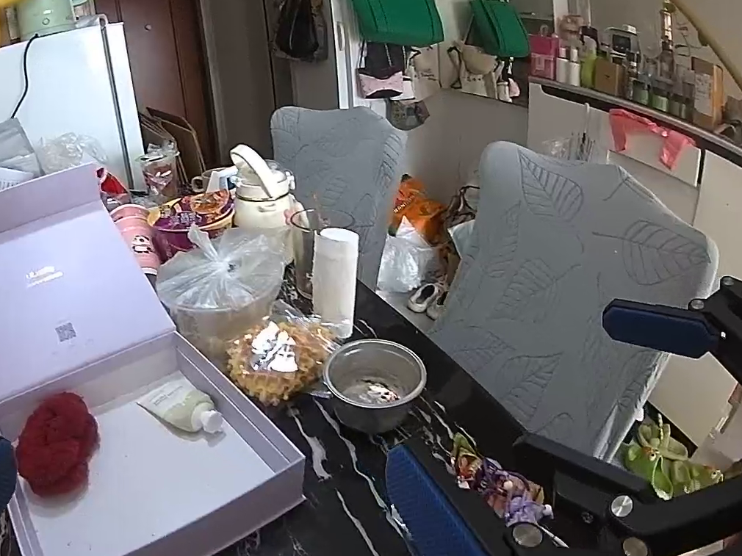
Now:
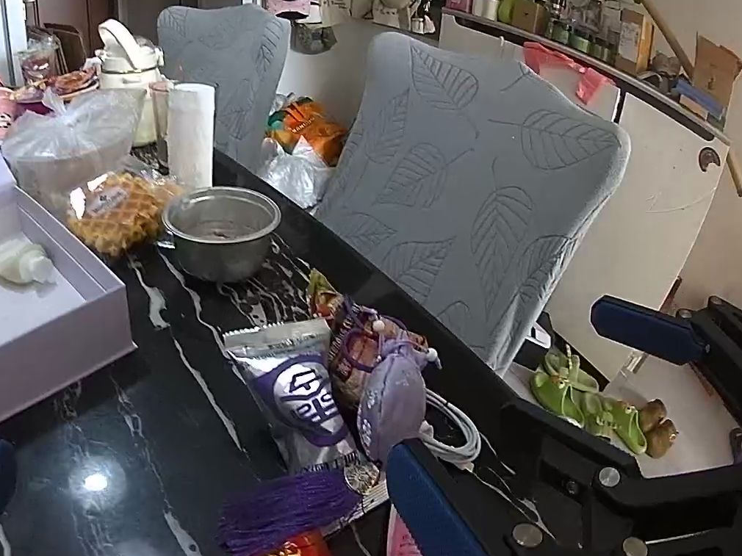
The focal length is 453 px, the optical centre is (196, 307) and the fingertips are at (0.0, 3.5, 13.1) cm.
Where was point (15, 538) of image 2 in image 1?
out of view
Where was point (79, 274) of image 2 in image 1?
[254, 434]
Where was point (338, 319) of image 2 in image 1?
[477, 480]
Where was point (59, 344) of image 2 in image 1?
[248, 508]
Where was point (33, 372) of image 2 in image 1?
[224, 531]
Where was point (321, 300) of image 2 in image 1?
[463, 463]
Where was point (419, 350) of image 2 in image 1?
[537, 504]
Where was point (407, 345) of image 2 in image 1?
[529, 504]
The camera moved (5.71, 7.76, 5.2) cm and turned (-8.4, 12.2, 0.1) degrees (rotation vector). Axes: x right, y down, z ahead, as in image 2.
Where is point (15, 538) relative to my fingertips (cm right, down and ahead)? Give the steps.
Same point in image 1: out of view, so can't triangulate
Estimated depth: about 21.4 cm
Right of the camera: about -10.1 cm
Down from the camera: about 12.8 cm
Offset = (right, down, depth) - fingertips = (-10.1, 12.8, 21.4) - (0.0, 3.5, 13.1) = (-10.1, 9.3, 8.3) cm
Between the fingers? no
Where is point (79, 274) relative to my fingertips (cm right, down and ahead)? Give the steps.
Same point in image 1: (254, 434)
Lens distortion: small
Without the rotation = (254, 434) rotated by (8.4, -12.2, -0.1) degrees = (157, 364)
Disparity in y = 364 - 274 = 90 px
Pixels from centre = 364 - 307 = 57 px
Depth = (focal length * move down - pixels from centre * move ahead) / disparity = (453 * 7.76 - 57 * 5.2) / 90 = (3515.28 - 296.4) / 90 = 3218.88 / 90 = 35.8 cm
Right of the camera: about -9.5 cm
Down from the camera: about -2.7 cm
Offset = (right, down, depth) - fingertips = (-9.5, -2.7, 35.8) - (0.0, 3.5, 13.1) = (-9.5, -6.2, 22.7) cm
Between the fingers? no
